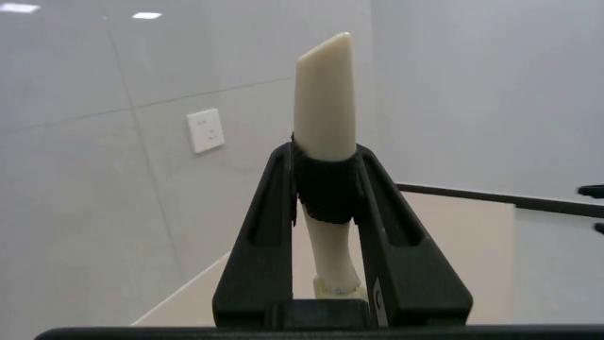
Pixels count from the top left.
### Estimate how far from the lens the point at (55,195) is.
about 47.1 centimeters

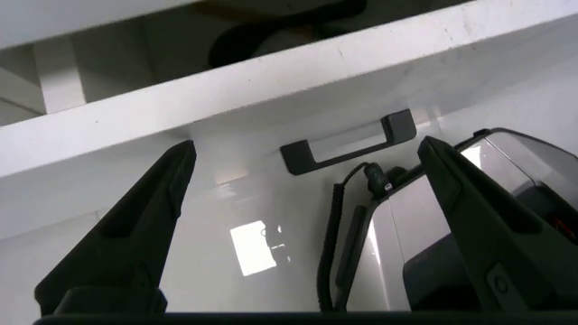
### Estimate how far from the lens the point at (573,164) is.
about 41.3 centimeters

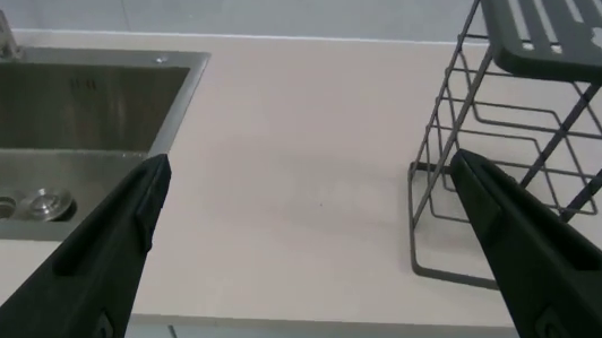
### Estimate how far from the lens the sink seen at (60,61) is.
about 59.0 centimeters

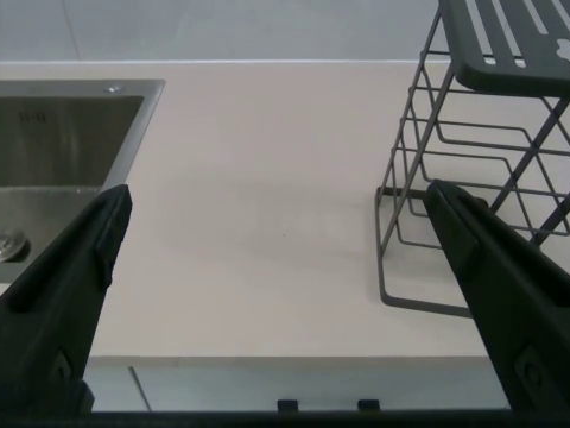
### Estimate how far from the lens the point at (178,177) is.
about 43.7 centimeters

